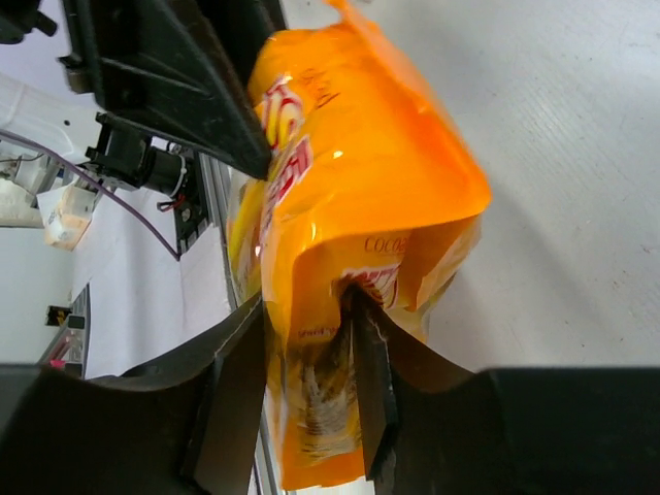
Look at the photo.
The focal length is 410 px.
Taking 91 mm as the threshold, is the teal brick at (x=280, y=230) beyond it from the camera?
Not in view.

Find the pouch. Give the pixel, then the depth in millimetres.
(x=361, y=185), 115 mm

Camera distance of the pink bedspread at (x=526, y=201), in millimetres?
Not in the image.

